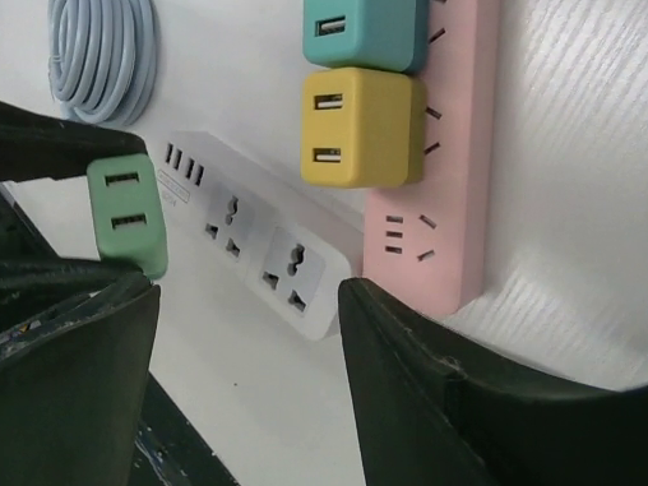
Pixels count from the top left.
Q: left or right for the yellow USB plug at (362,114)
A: right
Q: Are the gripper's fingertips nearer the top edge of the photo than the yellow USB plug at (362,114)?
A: no
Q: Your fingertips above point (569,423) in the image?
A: yes
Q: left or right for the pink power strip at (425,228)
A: right
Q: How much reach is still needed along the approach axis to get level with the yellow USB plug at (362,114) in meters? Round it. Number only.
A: 0.05
